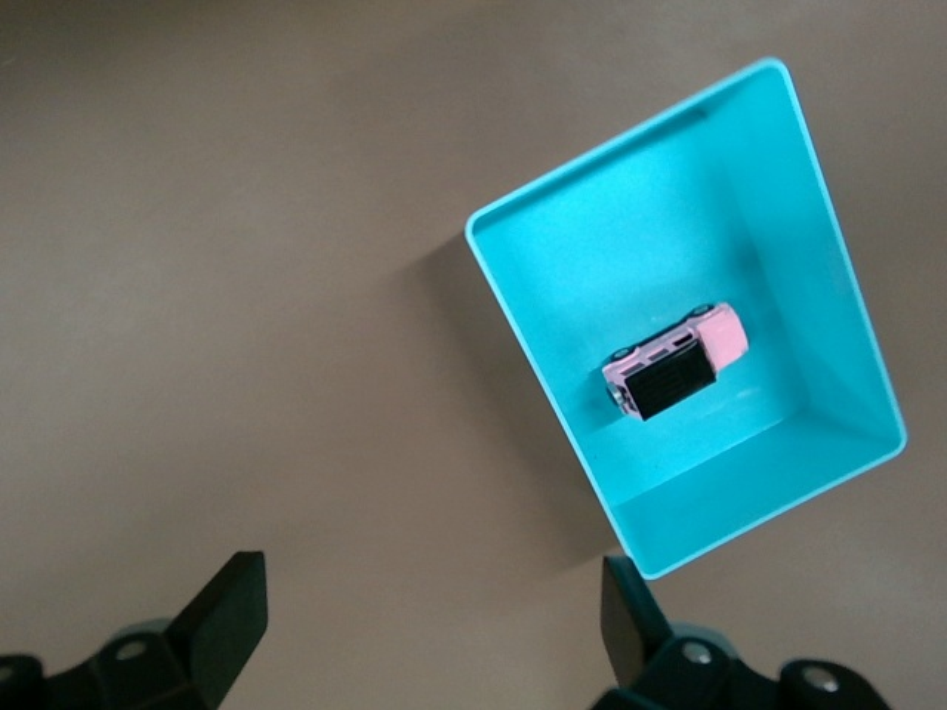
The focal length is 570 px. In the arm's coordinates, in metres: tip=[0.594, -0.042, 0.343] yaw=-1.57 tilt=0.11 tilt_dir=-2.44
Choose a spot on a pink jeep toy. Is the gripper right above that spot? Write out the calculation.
Pink jeep toy: at (653, 373)
Where the gripper would land: (432, 347)
Gap right in the image ≈ 0.180 m
Gap up in the image ≈ -0.018 m
Image right, in the arm's axes = (cos(yaw), sin(yaw)) = (cos(-1.57), sin(-1.57)) = (0.001, -1.000)
Image up, in the arm's axes = (-sin(yaw), cos(yaw)) = (1.000, 0.001)
Move = gap right * image right + gap up * image up = 0.180 * (0.001, -1.000) + (-0.018) * (1.000, 0.001) = (-0.018, -0.180) m
Goal = tip + move = (0.594, -0.042) + (-0.018, -0.180) = (0.576, -0.222) m
Length of the move = sqrt((-0.018)^2 + (-0.180)^2) = 0.181 m
Lined up (within 0.02 m)? 0.181 >= 0.02, so no
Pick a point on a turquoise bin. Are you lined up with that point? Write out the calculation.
Turquoise bin: at (702, 206)
Where the gripper would land: (432, 347)
Gap right in the image ≈ 0.235 m
Gap up in the image ≈ 0.119 m
Image right, in the arm's axes = (cos(yaw), sin(yaw)) = (cos(-1.57), sin(-1.57)) = (0.001, -1.000)
Image up, in the arm's axes = (-sin(yaw), cos(yaw)) = (1.000, 0.001)
Move = gap right * image right + gap up * image up = 0.235 * (0.001, -1.000) + 0.119 * (1.000, 0.001) = (0.119, -0.235) m
Goal = tip + move = (0.594, -0.042) + (0.119, -0.235) = (0.713, -0.277) m
Length of the move = sqrt(0.119^2 + (-0.235)^2) = 0.263 m
Lined up (within 0.02 m)? 0.263 >= 0.02, so no
